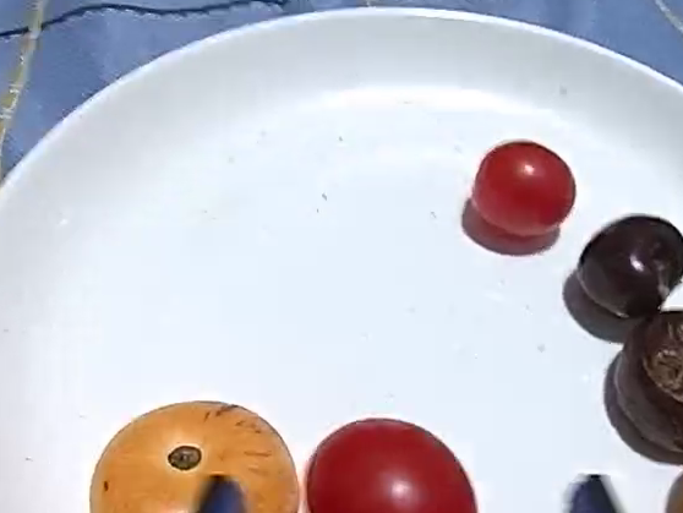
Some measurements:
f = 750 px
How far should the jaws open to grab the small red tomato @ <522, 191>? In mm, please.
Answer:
29 millimetres
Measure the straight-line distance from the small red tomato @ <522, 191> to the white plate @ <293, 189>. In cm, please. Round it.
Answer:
7 centimetres
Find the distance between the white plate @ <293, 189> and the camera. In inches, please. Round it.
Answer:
9 inches
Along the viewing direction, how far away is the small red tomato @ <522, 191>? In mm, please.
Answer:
210 millimetres
